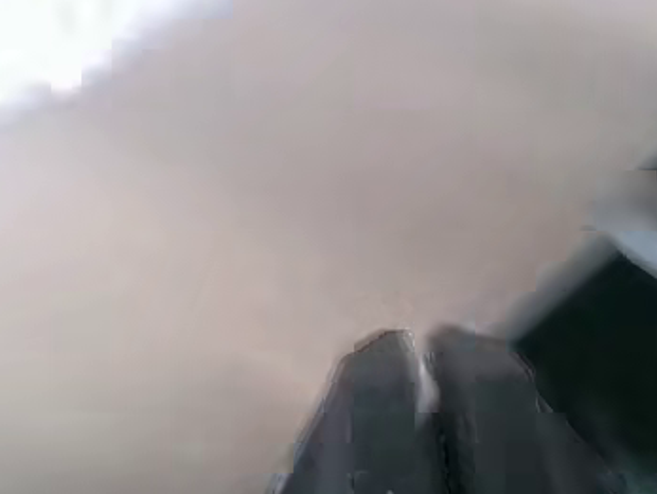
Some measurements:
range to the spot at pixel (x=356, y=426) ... 6.9 centimeters
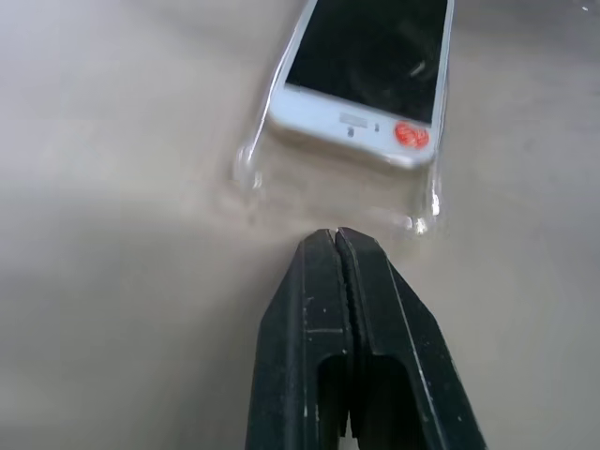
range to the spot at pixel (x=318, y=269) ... 7.2 centimeters
